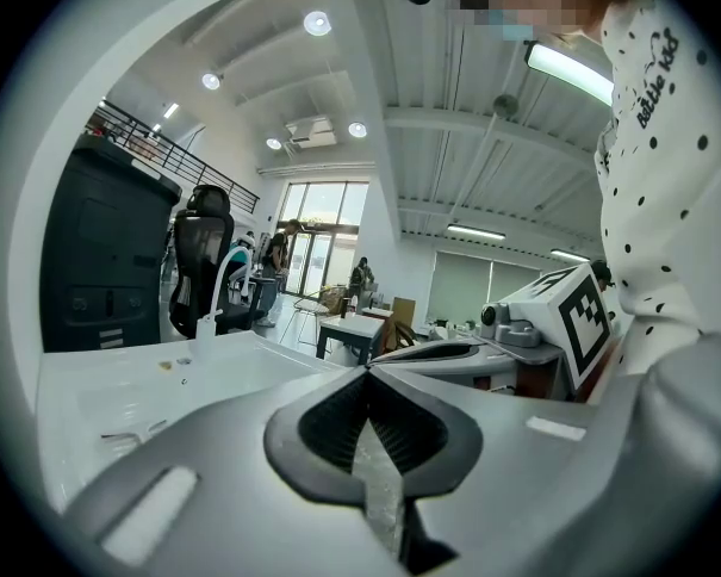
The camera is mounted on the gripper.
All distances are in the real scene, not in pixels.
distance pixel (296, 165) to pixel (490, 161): 5.9 meters
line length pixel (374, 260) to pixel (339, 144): 4.0 meters
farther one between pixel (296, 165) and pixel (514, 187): pixel (296, 165)
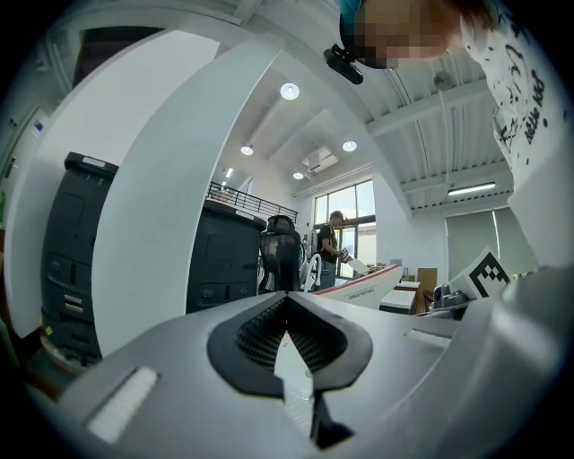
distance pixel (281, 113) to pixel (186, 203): 5.5 meters
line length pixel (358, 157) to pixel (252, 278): 6.1 meters
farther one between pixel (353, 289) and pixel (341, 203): pixel (341, 203)
